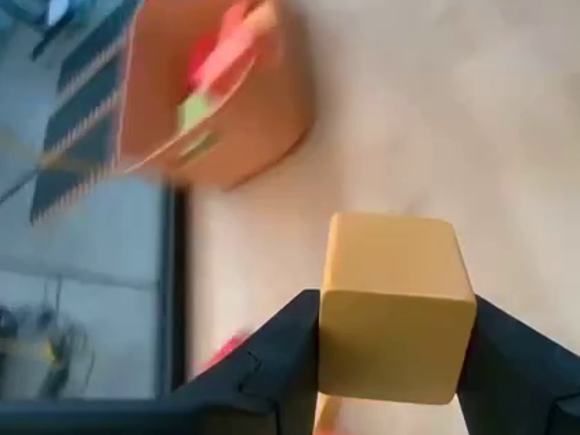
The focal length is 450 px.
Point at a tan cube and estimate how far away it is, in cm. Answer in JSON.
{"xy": [394, 307], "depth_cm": 8.1}
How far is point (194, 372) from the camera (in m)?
0.32
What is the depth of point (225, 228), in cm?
34.8
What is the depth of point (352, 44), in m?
0.33
